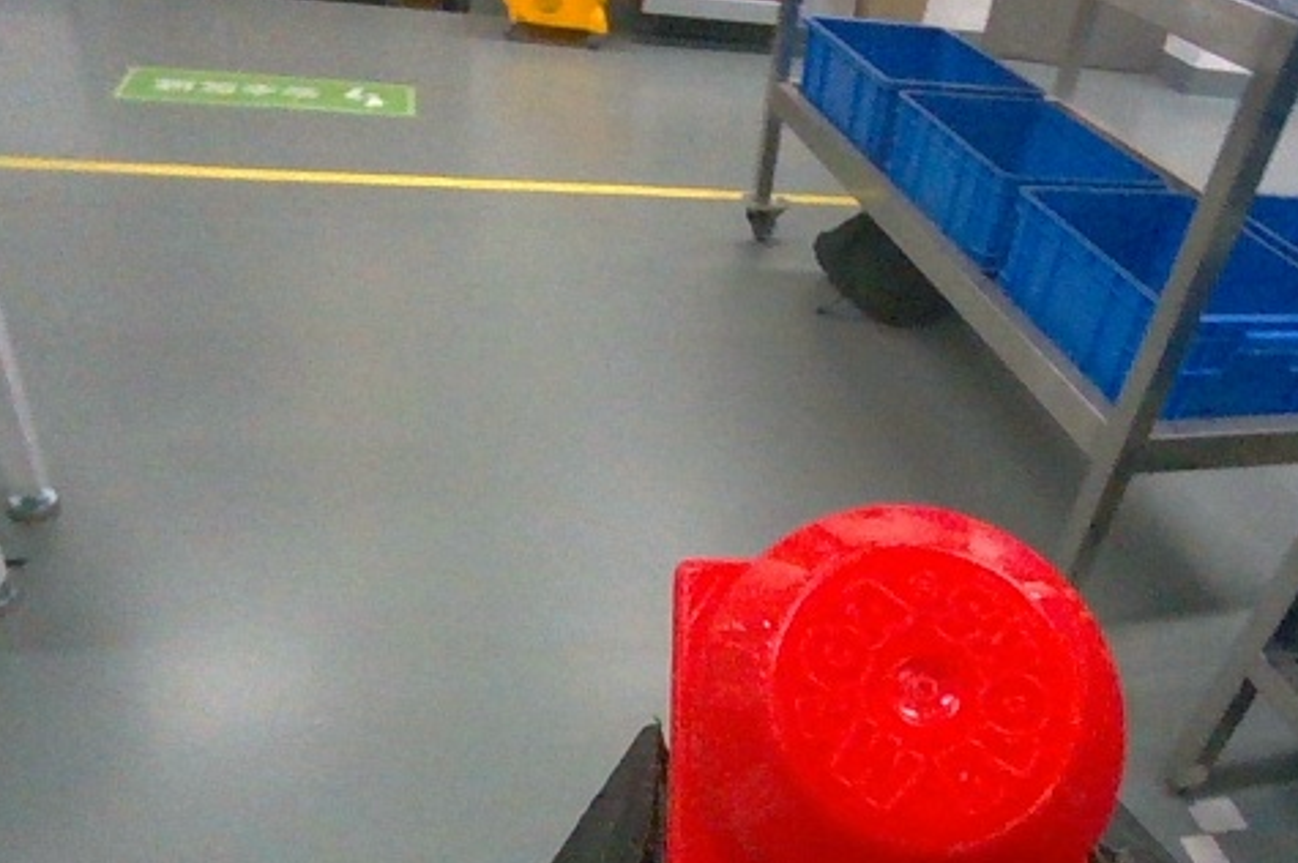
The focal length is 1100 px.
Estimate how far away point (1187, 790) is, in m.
1.462
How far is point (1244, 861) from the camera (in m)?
1.392
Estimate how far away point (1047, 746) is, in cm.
6.9
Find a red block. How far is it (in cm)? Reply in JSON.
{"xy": [911, 727], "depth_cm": 6.8}
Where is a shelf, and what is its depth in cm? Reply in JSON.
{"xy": [1168, 9], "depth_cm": 130.2}
